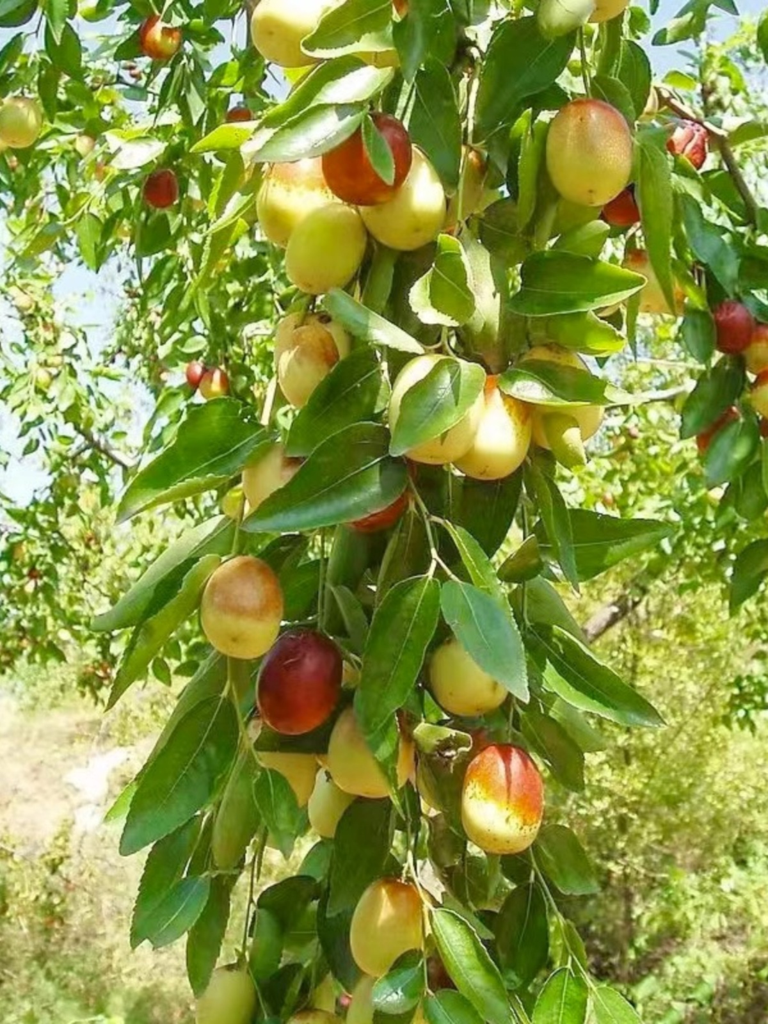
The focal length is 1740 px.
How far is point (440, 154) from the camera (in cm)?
60.2
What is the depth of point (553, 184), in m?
0.609
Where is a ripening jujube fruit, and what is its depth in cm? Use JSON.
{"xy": [450, 436], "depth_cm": 56.1}
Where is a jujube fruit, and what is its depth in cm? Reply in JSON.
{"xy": [502, 800], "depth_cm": 58.0}
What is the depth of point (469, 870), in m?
0.665
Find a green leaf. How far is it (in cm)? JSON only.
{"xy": [395, 658], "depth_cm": 55.7}
